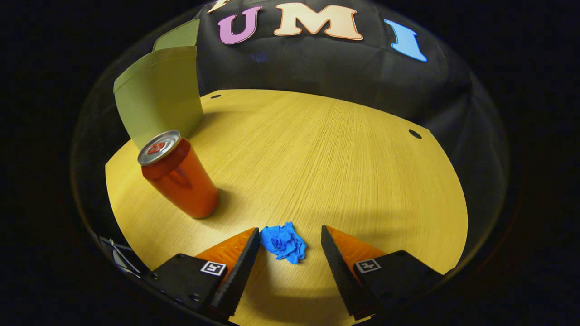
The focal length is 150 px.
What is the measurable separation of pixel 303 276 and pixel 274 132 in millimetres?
306

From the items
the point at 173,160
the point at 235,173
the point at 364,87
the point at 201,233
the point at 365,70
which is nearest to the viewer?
the point at 173,160

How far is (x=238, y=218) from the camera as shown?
16.9cm

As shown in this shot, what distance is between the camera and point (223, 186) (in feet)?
0.674

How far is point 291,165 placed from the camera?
24.4 cm

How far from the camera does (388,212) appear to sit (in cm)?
17.4

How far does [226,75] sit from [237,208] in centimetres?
80.7

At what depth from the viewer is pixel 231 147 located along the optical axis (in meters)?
0.276

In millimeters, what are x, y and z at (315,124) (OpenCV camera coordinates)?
(64, -122, 352)

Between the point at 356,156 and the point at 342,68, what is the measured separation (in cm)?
46.8

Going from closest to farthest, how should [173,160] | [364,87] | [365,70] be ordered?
[173,160] < [365,70] < [364,87]

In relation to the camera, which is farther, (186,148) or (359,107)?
(359,107)

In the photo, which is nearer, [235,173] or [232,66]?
[235,173]

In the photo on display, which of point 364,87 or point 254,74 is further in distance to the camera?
point 254,74

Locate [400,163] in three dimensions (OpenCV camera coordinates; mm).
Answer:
(249, -9, 257)

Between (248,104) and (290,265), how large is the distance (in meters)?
0.524

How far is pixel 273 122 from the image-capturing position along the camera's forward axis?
35.6 cm

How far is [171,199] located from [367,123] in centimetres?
49.8

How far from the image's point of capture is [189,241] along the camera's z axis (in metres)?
0.134

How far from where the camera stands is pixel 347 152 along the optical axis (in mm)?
273

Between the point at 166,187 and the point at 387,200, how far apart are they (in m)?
0.294

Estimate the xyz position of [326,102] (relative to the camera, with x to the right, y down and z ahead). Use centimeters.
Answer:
(14.2, -28.0, 49.5)

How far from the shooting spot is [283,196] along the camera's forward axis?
0.650ft
